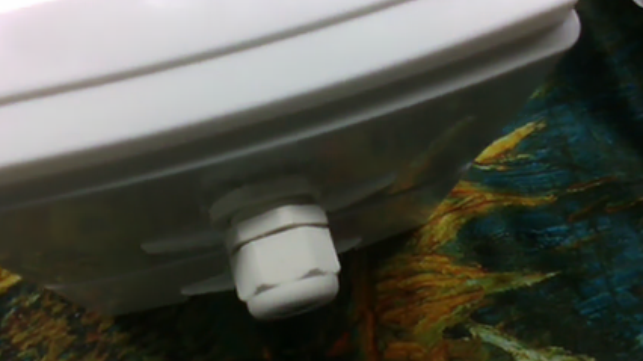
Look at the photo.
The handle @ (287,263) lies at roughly 16.9 centimeters from the camera.
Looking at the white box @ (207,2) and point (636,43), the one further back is point (636,43).
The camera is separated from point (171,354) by 32.2 centimeters.
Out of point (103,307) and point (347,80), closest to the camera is point (347,80).
